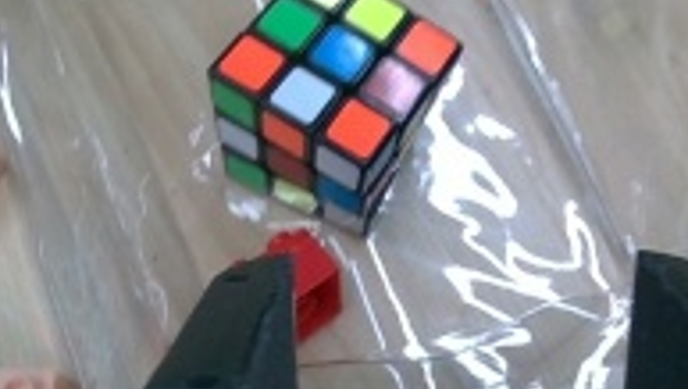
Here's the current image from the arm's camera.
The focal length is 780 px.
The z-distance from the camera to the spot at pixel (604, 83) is 31.0 cm.
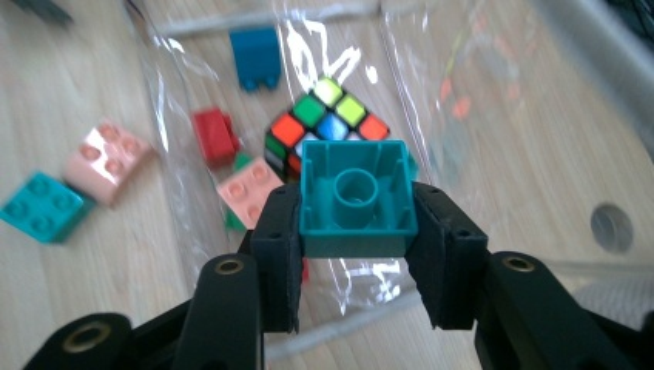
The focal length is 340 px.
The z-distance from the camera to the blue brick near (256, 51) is 22.8 cm.
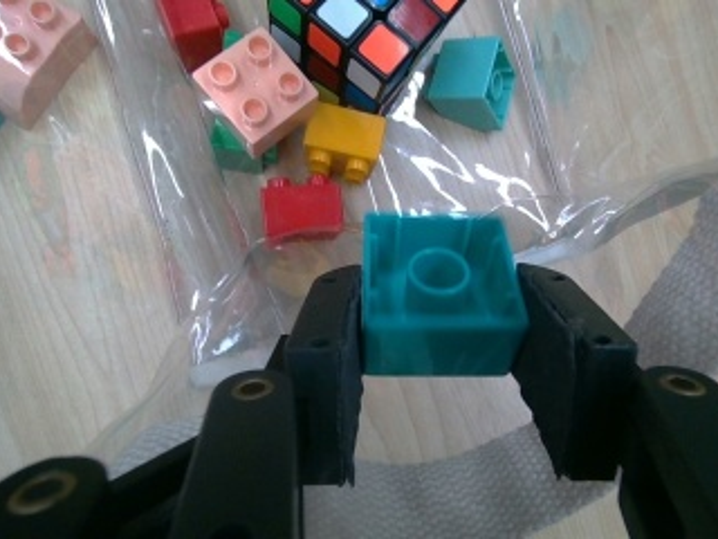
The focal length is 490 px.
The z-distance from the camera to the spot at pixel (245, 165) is 21.3 cm.
